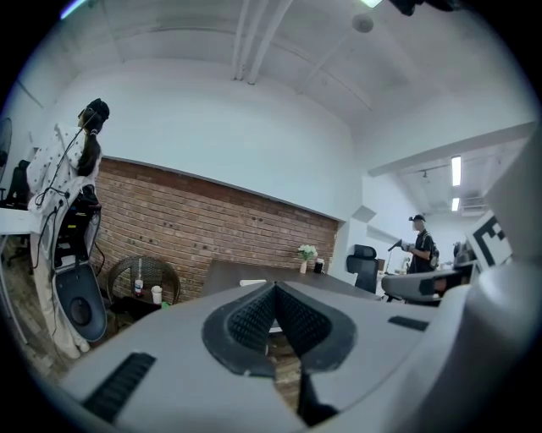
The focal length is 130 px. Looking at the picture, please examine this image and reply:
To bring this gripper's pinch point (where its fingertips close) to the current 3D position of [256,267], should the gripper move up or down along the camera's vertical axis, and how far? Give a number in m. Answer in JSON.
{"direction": "down", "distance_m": 0.409}

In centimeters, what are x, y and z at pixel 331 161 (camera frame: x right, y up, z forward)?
(74.9, 71.2, 146.4)

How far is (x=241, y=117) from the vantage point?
107.4cm

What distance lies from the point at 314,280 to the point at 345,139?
6.594 feet

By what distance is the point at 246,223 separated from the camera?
119.0 cm

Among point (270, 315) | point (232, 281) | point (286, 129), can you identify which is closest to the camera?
point (270, 315)

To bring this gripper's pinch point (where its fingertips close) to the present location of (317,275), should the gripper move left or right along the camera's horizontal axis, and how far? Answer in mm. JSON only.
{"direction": "right", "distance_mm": 452}

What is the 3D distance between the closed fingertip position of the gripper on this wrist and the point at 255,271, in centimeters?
99.8

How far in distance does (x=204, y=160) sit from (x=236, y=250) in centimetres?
84.9

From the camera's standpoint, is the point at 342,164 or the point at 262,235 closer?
the point at 262,235

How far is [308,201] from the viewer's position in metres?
1.292

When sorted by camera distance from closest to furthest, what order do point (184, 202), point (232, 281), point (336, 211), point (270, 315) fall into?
point (270, 315), point (232, 281), point (184, 202), point (336, 211)

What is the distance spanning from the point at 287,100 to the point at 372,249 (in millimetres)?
2233

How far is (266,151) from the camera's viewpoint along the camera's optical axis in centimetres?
114.7

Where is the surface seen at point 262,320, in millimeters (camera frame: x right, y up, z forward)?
(-8, -79, 82)

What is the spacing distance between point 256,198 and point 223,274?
2.452ft

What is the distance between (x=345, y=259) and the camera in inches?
54.62

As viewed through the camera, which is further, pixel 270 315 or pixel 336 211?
pixel 336 211

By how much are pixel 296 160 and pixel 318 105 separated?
121.2cm

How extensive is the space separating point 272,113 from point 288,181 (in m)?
0.827

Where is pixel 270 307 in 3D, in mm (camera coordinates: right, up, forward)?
(-2, -76, 94)

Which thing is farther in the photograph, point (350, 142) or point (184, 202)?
point (350, 142)

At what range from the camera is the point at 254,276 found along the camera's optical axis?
88.9 cm

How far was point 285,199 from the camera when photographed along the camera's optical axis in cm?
119.6

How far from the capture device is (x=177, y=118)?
0.847 metres

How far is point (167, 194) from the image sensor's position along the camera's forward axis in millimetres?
941

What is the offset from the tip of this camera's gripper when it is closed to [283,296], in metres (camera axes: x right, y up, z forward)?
(0.001, -0.011, -0.017)
